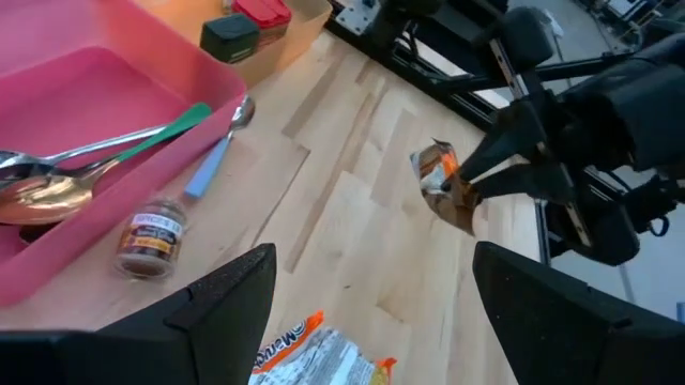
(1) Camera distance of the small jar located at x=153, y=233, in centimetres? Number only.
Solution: 24.7
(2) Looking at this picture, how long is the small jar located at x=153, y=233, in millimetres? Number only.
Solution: 62
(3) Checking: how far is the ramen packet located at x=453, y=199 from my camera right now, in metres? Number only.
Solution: 0.252
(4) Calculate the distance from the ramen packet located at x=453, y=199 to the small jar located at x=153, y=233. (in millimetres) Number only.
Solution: 217
